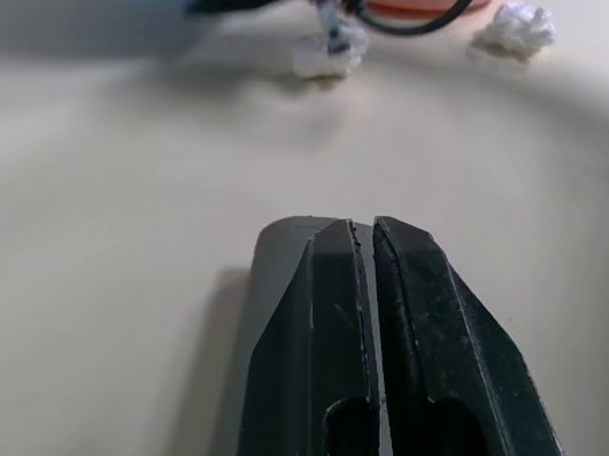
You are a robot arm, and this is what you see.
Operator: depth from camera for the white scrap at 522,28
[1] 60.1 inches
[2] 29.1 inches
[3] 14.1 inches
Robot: [3]
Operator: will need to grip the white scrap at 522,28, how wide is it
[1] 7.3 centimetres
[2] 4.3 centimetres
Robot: [2]
